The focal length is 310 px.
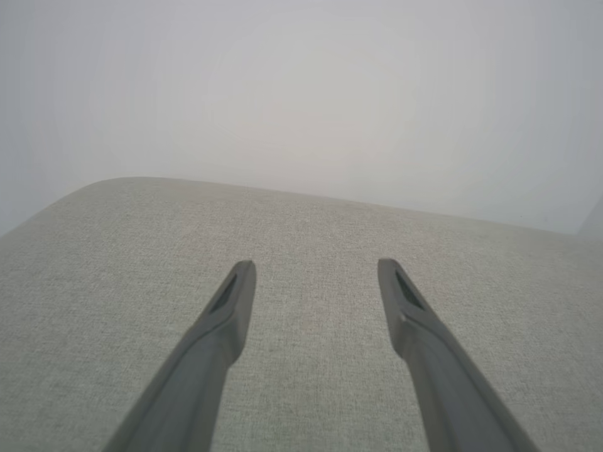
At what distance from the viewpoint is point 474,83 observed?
0.54 meters

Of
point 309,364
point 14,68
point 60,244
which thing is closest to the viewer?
point 309,364

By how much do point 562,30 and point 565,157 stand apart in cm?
25.8

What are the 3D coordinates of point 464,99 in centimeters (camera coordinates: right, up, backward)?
(31.4, 24.4, -55.9)

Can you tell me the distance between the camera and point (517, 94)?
54.9 centimetres

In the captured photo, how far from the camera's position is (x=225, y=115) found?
59.5 centimetres

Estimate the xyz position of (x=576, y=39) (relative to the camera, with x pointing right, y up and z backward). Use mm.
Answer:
(496, 337, -490)

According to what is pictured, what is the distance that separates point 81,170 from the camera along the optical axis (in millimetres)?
659

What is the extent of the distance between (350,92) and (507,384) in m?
0.51

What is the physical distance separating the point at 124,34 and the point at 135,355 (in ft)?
1.84

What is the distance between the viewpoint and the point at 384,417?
197mm

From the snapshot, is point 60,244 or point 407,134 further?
point 407,134

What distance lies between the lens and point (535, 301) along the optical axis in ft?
0.97

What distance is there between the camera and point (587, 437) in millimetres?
193

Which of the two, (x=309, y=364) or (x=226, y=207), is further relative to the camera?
(x=226, y=207)

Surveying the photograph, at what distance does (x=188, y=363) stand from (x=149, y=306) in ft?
0.69

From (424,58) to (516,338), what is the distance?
1.589 feet

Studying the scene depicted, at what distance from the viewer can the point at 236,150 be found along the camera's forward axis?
628mm

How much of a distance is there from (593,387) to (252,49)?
628 millimetres

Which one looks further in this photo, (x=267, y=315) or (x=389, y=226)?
(x=389, y=226)

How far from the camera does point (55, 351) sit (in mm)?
217

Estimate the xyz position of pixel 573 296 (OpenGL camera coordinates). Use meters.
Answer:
(0.296, -0.078, -0.310)

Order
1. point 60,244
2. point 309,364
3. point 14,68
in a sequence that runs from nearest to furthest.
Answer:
point 309,364 → point 60,244 → point 14,68
